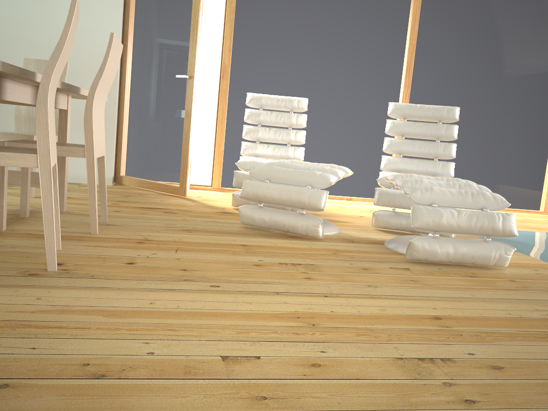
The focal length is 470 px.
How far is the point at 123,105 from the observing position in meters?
4.40

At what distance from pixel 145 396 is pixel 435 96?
469cm

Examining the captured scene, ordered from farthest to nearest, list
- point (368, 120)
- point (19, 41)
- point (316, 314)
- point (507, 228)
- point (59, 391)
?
point (368, 120), point (19, 41), point (507, 228), point (316, 314), point (59, 391)

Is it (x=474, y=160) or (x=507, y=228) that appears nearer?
(x=507, y=228)

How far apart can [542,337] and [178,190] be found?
304 cm

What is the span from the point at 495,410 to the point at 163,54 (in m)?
3.74

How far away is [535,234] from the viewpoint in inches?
152

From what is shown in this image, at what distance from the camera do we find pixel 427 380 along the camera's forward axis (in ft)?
3.98

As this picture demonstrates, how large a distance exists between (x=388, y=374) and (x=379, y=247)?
159 cm

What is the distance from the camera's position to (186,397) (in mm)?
1031

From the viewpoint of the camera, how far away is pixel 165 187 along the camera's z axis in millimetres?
4124

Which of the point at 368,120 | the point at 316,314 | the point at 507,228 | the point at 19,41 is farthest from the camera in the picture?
the point at 368,120

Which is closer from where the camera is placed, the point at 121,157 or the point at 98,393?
the point at 98,393

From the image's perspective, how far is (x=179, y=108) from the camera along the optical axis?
13.2 ft

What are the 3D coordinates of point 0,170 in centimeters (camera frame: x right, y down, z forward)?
(-132, -10, 229)

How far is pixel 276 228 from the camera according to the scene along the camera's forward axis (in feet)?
9.44

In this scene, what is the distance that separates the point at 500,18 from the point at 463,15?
0.43 metres

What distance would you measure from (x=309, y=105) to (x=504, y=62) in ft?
7.27

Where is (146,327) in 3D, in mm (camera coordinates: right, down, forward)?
(-368, 394, 1369)

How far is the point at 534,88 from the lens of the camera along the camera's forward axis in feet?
17.1

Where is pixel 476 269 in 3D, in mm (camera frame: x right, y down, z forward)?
(1049, 405, 2458)

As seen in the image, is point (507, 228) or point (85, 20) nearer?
point (507, 228)

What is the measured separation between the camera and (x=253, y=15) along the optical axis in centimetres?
458
